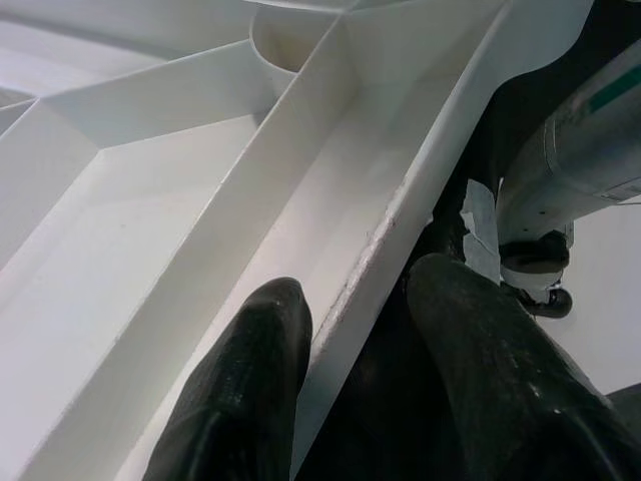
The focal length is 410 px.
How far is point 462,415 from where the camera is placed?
0.068m

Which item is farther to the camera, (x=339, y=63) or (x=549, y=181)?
(x=549, y=181)

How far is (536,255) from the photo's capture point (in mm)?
430

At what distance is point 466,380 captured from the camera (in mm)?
68

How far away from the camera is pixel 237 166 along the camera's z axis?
0.496 ft

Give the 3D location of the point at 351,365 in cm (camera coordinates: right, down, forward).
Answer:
(0.7, 3.1, 10.1)

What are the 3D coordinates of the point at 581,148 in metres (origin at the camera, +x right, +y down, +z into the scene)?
(0.189, -0.067, 0.296)

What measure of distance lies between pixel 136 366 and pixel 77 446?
0.084ft

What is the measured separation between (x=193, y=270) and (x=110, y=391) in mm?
44

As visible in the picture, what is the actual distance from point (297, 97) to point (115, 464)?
0.475 feet

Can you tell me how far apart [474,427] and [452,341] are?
1.5cm

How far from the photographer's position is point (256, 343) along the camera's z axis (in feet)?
0.222

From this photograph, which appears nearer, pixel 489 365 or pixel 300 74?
pixel 489 365

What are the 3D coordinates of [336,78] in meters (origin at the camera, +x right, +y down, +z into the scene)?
(0.005, -0.073, 0.184)

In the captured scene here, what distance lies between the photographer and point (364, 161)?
0.175 m

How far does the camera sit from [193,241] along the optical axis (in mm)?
143

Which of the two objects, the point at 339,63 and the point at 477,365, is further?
the point at 339,63

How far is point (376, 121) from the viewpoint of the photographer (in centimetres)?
18.5

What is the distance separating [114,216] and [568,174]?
330 millimetres

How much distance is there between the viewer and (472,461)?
65 millimetres

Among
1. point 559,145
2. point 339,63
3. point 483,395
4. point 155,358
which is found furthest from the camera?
point 559,145

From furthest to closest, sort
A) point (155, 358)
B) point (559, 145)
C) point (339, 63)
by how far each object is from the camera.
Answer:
point (559, 145), point (339, 63), point (155, 358)

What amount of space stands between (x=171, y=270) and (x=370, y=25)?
0.431 ft
